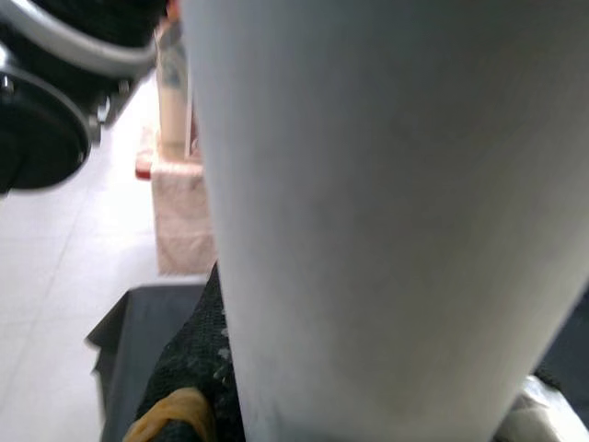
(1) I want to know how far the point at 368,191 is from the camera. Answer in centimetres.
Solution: 4.0
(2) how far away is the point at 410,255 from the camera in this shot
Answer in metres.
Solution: 0.042
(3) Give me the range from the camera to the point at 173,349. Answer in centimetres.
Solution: 6.5
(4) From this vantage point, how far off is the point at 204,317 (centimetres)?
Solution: 7.1
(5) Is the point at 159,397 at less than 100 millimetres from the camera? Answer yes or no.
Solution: yes
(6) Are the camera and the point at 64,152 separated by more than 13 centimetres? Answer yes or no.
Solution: yes
